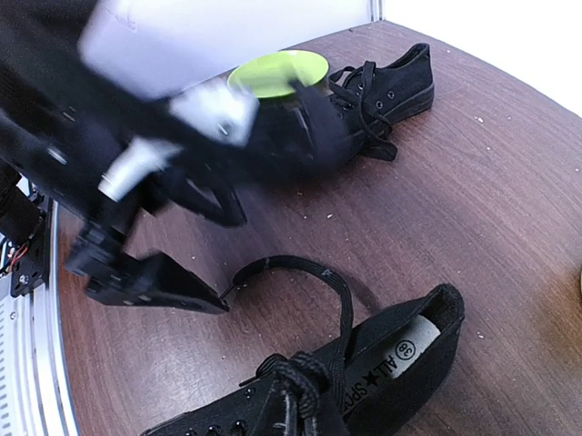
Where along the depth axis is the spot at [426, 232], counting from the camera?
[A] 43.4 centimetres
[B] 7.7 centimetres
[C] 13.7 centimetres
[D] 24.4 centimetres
D

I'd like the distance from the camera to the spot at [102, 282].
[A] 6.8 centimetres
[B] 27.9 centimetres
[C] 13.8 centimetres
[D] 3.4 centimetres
C

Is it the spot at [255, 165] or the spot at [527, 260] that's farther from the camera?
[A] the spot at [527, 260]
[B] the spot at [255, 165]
A

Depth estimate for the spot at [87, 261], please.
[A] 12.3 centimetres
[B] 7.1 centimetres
A

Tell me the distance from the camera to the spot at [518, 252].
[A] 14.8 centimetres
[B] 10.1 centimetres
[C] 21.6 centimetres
C

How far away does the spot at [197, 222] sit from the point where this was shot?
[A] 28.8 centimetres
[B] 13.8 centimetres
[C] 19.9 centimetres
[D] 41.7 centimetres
A

